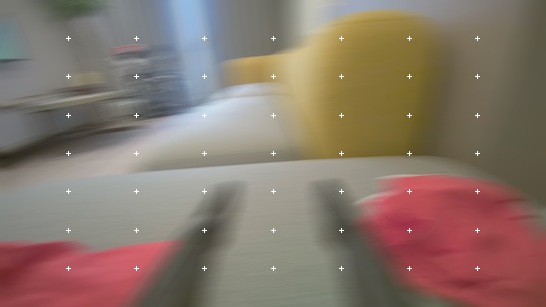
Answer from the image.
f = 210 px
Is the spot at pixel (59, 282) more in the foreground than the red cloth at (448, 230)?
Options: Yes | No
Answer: Yes
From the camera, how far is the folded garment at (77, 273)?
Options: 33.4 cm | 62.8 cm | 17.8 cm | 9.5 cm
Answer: 17.8 cm
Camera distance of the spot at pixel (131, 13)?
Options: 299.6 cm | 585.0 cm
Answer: 299.6 cm
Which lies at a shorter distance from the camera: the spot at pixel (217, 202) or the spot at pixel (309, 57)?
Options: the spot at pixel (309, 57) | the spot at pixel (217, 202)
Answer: the spot at pixel (217, 202)
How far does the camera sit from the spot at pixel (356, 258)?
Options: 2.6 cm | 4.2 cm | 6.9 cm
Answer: 6.9 cm
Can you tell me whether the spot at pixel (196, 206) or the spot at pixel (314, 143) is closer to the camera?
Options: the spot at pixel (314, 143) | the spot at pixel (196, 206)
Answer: the spot at pixel (196, 206)
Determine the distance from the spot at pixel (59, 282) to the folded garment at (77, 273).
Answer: 1.4 cm
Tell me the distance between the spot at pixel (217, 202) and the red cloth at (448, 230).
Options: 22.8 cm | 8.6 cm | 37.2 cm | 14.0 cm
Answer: 22.8 cm
